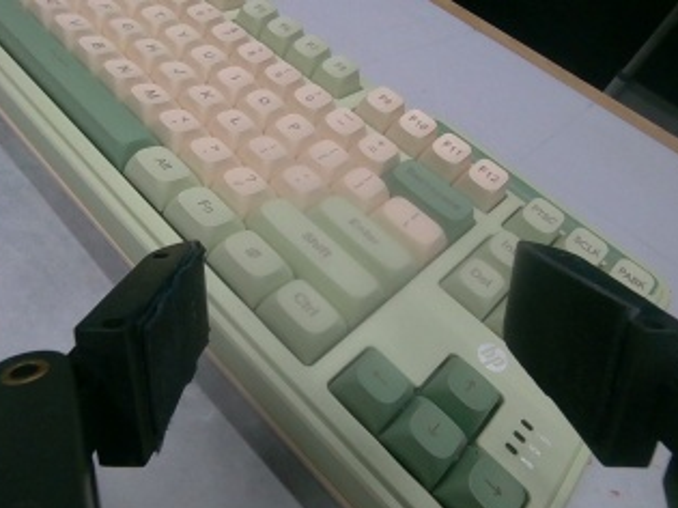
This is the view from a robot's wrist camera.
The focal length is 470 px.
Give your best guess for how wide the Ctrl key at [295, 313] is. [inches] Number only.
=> 0.9
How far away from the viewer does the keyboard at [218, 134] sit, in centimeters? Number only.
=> 18.0
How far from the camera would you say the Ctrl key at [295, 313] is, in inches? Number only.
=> 5.3
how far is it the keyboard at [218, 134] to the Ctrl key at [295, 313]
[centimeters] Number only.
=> 8.4
